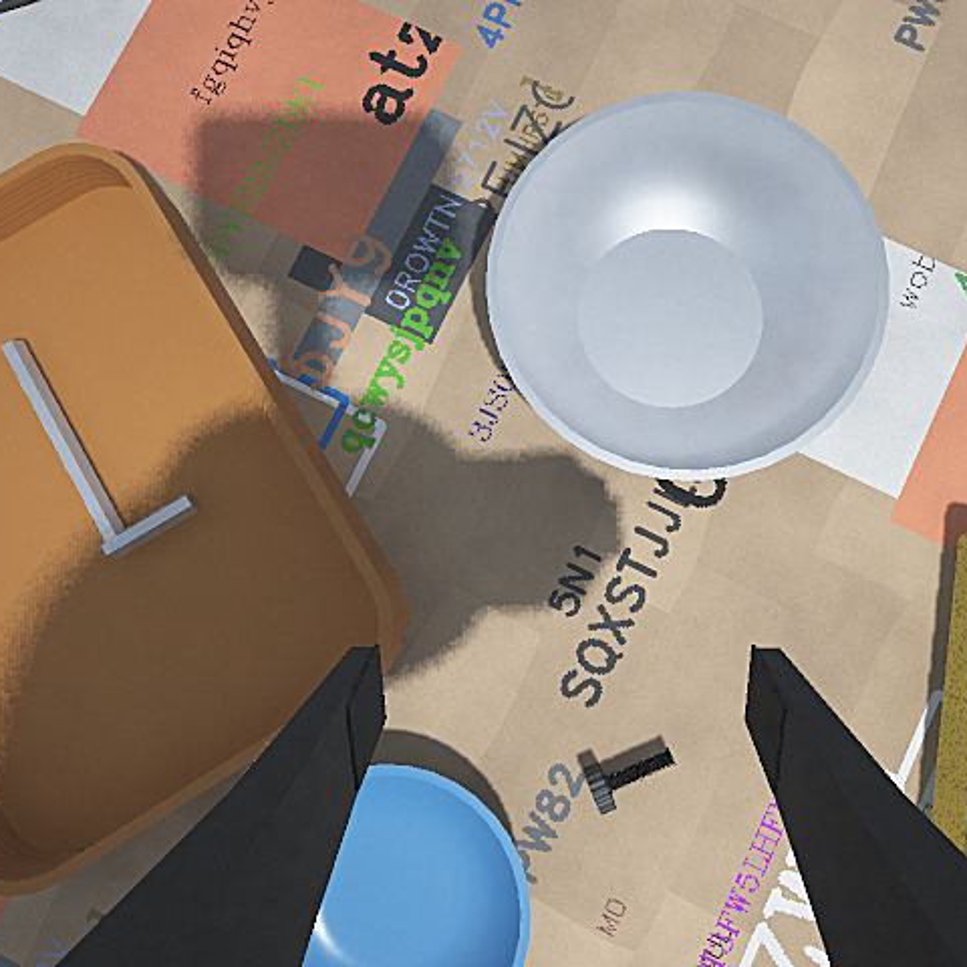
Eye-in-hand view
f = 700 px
(1) to point at the bowl near (687, 285) how must the gripper move in left right and up down
(Unit: inches)
Solution: Right: 1.6 inches, then up: 2.5 inches.
(2) I'm trying to aim at the bowl near (422, 881) — tell me the sideways and up/down shift. (Unit: inches)
Solution: Left: 1.7 inches, then down: 4.4 inches.
(3) What's the left-right separation from the fingertips to the hex key in inches?
Solution: Left: 6.1 inches.
(4) Tell me how much farther the gripper must advance to line up with the hex key. (Unit: inches)
Solution: Approximately 4.1 inches.
(5) lateral offset of the tray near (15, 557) from the gripper fingers in inches?
Solution: Left: 7.1 inches.
(6) If the hand keeps moving straight where it points, how far until the fingertips are level with the tray in inches?
Solution: Approximately 3.9 inches.
